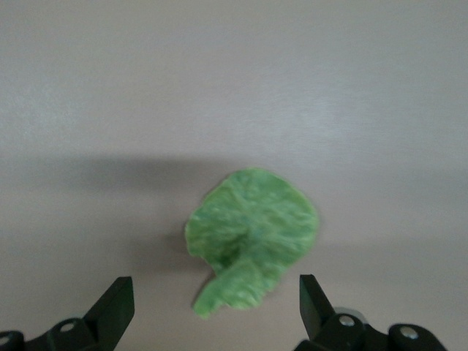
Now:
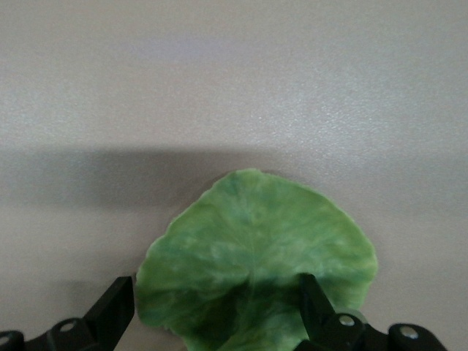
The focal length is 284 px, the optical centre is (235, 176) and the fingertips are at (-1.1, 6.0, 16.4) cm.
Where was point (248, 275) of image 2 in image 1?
[246, 228]
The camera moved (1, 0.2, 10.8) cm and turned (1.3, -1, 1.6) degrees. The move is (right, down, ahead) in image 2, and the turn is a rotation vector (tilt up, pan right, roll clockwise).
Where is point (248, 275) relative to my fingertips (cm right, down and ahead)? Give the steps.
In image 1: (246, 228)
Lens distortion: small
With the camera's turn undone = (246, 228) rotated by (-1.3, 1, -1.6) degrees = (253, 234)
Disparity in y = 234 − 275 = -41 px
Pixels from centre = 234 − 176 = 58 px
Depth = (focal length × move down − pixels from centre × move ahead) / disparity = (284 × 0.2 − 58 × 10.8) / (-41) = (56.8 − 626.4) / (-41) = -569.6 / (-41) = 13.9 cm
Right of the camera = (x − centre x) × depth / focal length = (248 − 235) × 13.9 / 284 = 0.6 cm
Down from the camera = (y − centre y) × depth / focal length = (275 − 176) × 13.9 / 284 = 4.8 cm
From the fingertips = (right, down, depth) − fingertips = (0.6, 4.8, 13.9) − (-1.1, 6.0, 16.4) = (1.7, -1.2, -2.5) cm
If I closed now, would that point be between the fingertips? maybe
